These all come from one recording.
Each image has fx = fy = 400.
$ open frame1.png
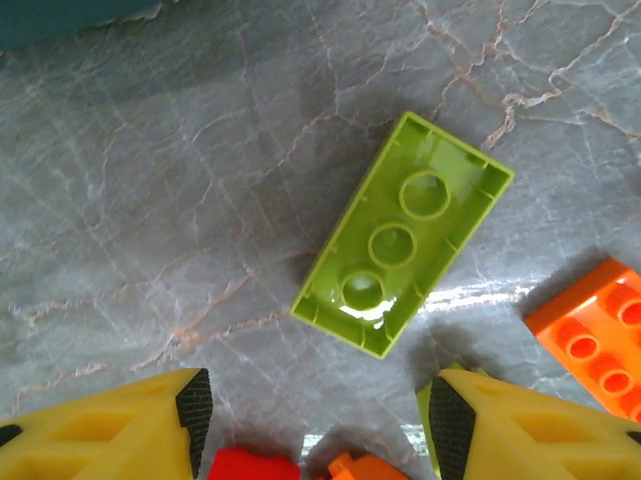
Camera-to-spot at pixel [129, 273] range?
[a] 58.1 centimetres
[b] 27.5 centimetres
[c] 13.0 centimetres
c

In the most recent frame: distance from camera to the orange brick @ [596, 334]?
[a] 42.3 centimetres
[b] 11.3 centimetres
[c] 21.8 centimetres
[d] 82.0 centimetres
b

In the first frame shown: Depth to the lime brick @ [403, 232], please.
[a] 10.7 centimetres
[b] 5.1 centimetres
a

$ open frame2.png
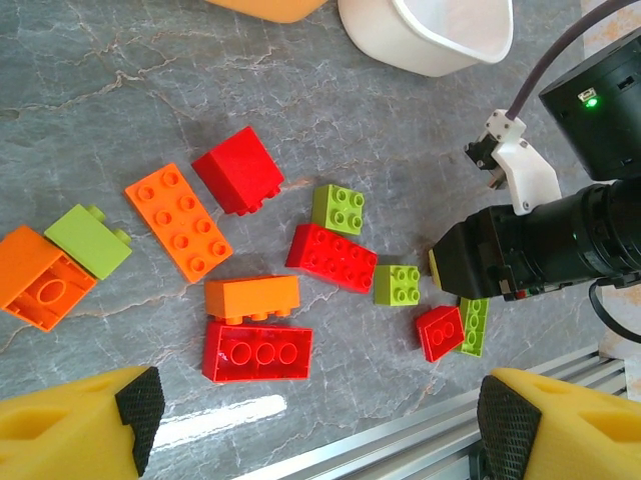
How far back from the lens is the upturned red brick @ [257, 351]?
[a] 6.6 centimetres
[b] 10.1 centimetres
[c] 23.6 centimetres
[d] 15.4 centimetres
c

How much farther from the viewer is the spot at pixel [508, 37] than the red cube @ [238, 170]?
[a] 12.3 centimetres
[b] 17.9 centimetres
a

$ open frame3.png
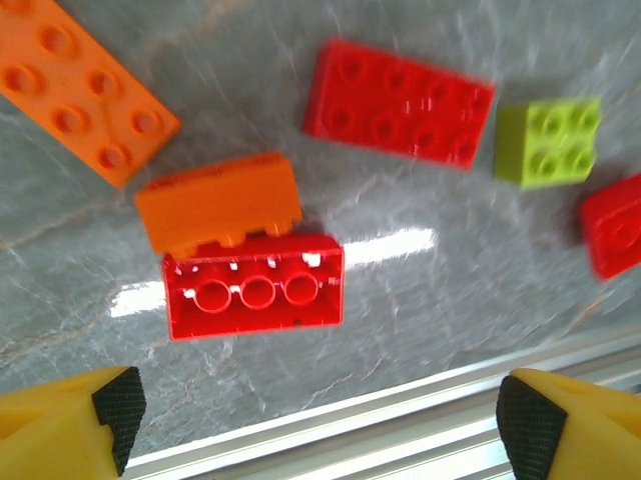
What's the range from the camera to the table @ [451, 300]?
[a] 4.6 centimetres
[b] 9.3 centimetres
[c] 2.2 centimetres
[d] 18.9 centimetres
d

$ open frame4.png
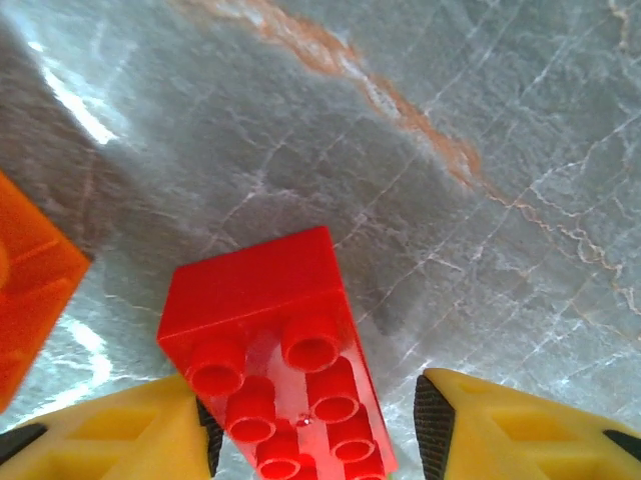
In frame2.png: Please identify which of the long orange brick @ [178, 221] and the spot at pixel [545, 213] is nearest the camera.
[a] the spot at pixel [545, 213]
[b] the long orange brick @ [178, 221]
b

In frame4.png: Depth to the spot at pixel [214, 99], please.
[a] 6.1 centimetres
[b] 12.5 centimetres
a

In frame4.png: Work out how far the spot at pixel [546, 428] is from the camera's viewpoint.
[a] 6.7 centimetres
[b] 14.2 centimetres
a

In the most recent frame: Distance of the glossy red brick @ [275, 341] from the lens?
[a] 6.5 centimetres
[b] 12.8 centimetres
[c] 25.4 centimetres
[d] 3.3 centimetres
a

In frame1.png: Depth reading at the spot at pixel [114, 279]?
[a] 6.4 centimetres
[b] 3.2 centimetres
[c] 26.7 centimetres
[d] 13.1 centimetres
d

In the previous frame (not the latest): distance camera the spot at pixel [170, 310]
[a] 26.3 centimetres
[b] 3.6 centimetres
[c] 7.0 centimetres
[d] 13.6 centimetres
d

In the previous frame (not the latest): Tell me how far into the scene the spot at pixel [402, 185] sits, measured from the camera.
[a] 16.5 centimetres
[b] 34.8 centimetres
a

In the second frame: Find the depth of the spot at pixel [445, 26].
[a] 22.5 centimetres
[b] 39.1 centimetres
b

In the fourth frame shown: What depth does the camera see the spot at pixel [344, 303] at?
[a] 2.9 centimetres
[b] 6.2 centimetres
b

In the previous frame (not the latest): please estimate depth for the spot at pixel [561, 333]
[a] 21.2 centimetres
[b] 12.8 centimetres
a

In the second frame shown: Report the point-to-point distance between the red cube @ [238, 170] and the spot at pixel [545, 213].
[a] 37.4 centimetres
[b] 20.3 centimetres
b

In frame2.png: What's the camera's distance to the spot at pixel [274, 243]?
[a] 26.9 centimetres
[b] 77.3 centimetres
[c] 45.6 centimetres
a

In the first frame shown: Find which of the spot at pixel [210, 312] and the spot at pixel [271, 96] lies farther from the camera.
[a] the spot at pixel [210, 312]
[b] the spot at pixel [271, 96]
a

